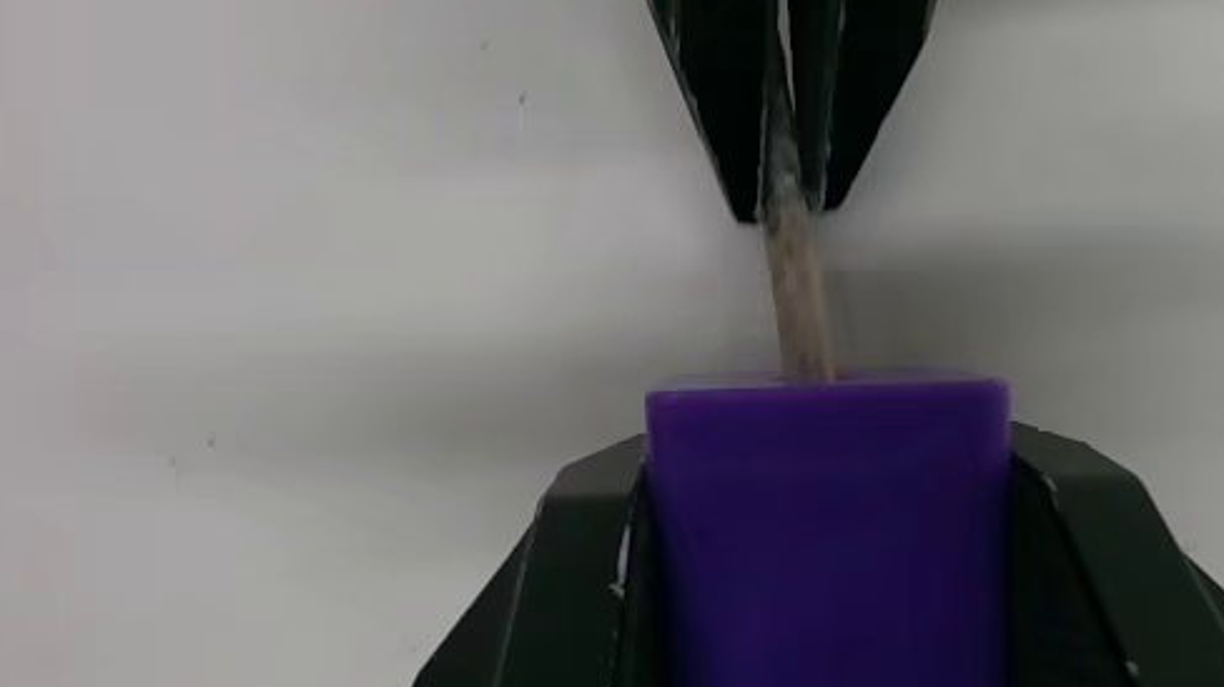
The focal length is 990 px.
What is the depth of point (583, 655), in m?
0.06
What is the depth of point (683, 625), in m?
0.08
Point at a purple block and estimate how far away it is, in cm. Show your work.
Position in the image: (831, 515)
Edge pixels: (664, 564), (1000, 553)
Apparent size = sqrt((1000 - 664)^2 + (564 - 553)^2) = 336 px
Real size ≈ 2.7 cm
Depth = focal length * real size / apparent size = 990 * 2.7 / 336 = 8.0 cm
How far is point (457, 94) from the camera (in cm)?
11.3
